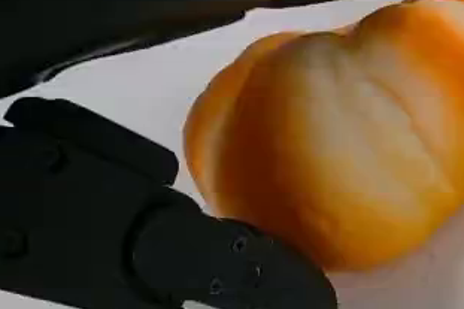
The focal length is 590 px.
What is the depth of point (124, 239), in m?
0.099
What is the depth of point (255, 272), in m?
0.116
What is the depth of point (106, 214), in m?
0.097
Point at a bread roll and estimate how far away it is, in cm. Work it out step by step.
Position in the image: (378, 136)
Opposite edges: (347, 26), (418, 246)
Size in the image = √((418 − 347)² + (246 − 26)²) = 231 px
Actual size ≈ 5.8 cm
Distance from the camera = focal length × actual size ÷ size in the image = 590 × 5.8 ÷ 231 = 14.8 cm
